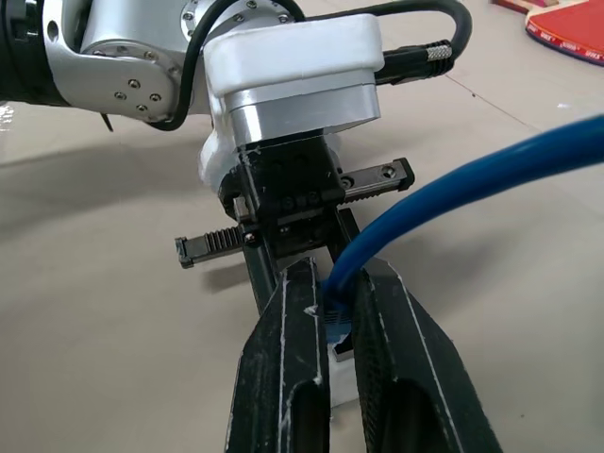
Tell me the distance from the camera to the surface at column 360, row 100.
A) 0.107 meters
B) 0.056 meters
A
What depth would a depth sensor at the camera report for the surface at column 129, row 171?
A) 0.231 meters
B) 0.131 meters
A
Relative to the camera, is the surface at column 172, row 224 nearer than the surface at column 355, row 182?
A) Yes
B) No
B
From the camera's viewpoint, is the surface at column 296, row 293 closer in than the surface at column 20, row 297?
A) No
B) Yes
B
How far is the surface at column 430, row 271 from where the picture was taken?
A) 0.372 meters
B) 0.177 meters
B
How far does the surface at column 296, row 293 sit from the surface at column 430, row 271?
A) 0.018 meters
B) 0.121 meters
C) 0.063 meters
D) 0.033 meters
B
